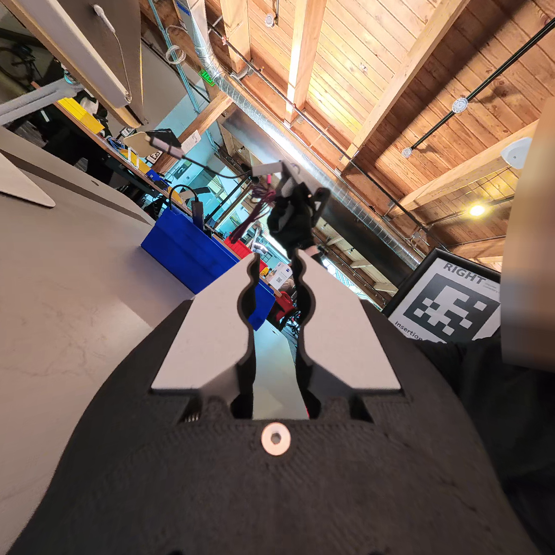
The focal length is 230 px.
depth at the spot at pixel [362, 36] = 2.55 metres
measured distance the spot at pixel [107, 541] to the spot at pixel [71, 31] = 0.37 metres
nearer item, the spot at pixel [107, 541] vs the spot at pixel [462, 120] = the spot at pixel [107, 541]
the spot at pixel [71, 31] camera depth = 0.22 metres
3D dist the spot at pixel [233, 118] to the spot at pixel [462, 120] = 3.65 metres
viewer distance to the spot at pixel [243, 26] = 3.48 metres
